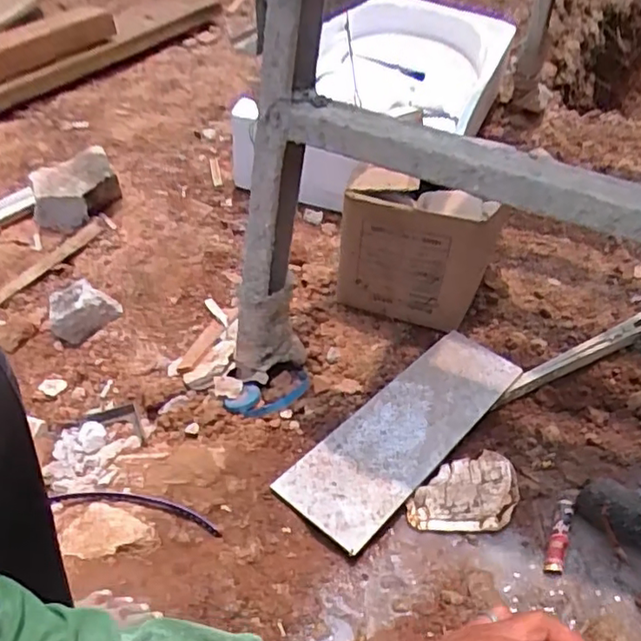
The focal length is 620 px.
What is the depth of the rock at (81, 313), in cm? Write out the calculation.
Edges: (54, 336), (110, 296)
Real span ≈ 11.5 cm
Span in pixels = √((110 - 54)² + (336 - 296)²) = 69 px
Depth = focal length × real span / span in pixels = 620 × 11.5 / 69 = 103.3 cm
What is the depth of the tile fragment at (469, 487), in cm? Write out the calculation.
Edges: (408, 500), (518, 500)
Real span ≈ 15.1 cm
Span in pixels = 518 - 408 = 110 px
Depth = focal length × real span / span in pixels = 620 × 15.1 / 110 = 85.1 cm
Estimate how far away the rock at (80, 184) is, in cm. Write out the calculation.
Edges: (33, 217), (119, 181)
Real span ≈ 18.2 cm
Span in pixels = √((119 - 33)² + (217 - 181)²) = 93 px
Depth = focal length × real span / span in pixels = 620 × 18.2 / 93 = 121.3 cm
